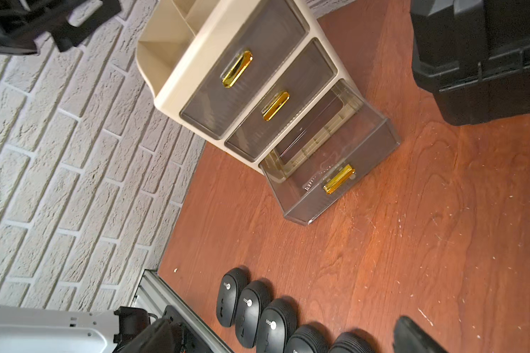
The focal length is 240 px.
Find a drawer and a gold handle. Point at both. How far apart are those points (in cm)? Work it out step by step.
Drawer: pixel (275, 28), depth ≈ 29.0 cm
Gold handle: pixel (244, 57), depth ≈ 29.7 cm
Offset in the image plane ≈ 4.9 cm
Depth offset = 29.7 - 29.0 = 0.7 cm
Distance = √(offset in the image plane² + depth offset²) = √(4.9² + 0.7²) = 4.9 cm
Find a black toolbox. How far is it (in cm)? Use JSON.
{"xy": [516, 50], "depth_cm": 18.3}
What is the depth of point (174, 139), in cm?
73.8
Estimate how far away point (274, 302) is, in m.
0.374
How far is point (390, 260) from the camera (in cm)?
30.4
